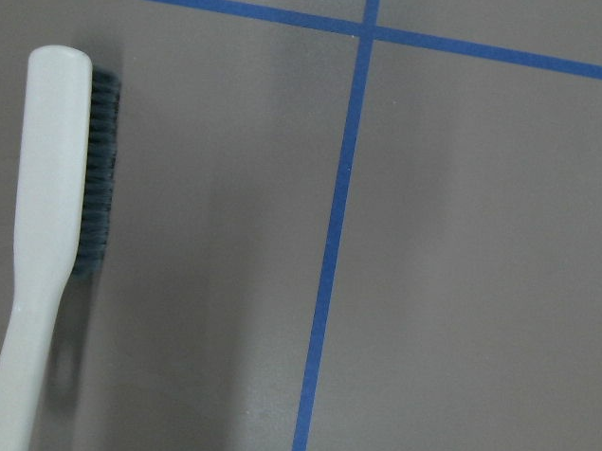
The depth of point <164, 363> is 33 centimeters.
From the lens, point <198, 273> is about 33 centimeters away.
In this image, the depth of point <475, 360> is roughly 33 centimeters.
Point <57, 363> lies at a distance from point <475, 360> of about 31 centimeters.
Point <542, 390> sits 33 centimeters from the camera.
Point <57, 363> appears at a camera distance of 32 centimeters.
